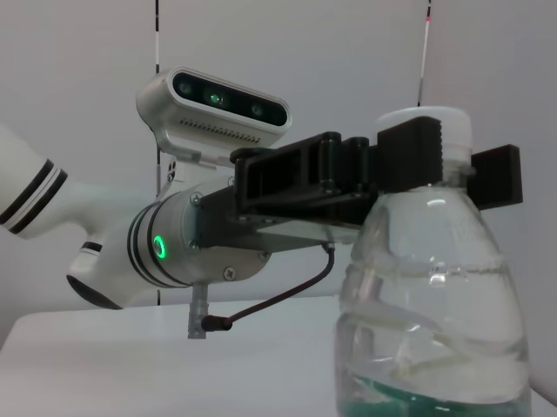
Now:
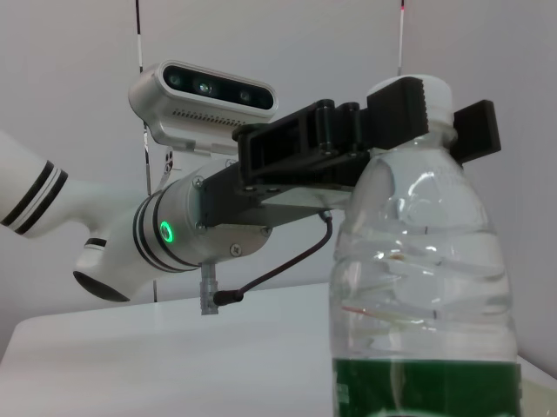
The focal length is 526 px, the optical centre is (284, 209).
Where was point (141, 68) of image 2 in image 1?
[157, 66]
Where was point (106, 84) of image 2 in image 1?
[121, 81]
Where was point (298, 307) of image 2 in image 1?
[302, 321]
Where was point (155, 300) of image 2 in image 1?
[158, 302]
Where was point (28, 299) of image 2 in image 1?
[29, 294]
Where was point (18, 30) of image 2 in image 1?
[35, 22]
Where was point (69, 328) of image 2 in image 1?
[67, 328]
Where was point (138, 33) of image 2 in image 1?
[156, 30]
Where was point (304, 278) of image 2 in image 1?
[310, 290]
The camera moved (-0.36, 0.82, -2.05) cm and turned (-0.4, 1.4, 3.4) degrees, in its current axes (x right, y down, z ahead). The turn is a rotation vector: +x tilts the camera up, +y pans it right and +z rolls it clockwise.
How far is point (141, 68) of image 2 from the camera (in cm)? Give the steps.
In image 1: (157, 66)
Lens distortion: small
Corrected for the turn = (157, 66) rotated by (0.4, -1.4, -3.4) degrees = (135, 69)
Disparity in x = 135 - 141 = -6 px, too small to triangulate
Depth by eye ≈ 74.7 cm
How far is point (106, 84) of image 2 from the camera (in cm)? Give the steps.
In image 1: (121, 81)
Lens distortion: small
Corrected for the turn = (121, 81) rotated by (0.4, -1.4, -3.4) degrees = (99, 86)
Disparity in x = 99 - 106 = -7 px, too small to triangulate
Depth by eye ≈ 74.0 cm
